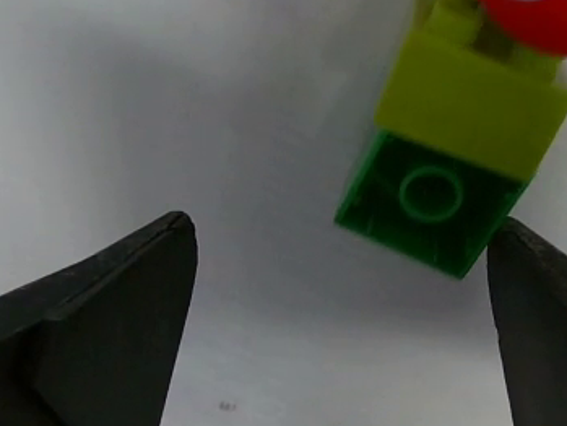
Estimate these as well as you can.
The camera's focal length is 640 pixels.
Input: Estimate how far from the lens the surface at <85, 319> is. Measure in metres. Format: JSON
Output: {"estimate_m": 0.097}
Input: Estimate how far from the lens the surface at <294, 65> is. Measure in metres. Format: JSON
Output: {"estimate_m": 0.146}
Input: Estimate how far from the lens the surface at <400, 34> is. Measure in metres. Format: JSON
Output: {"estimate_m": 0.135}
